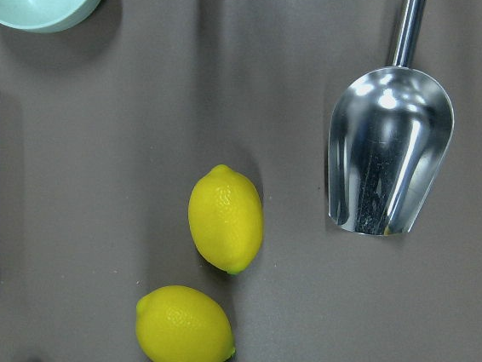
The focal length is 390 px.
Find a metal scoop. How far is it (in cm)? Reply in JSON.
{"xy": [391, 128], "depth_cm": 32.8}
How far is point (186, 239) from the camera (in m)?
0.382
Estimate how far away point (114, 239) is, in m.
0.390
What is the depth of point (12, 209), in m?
0.403
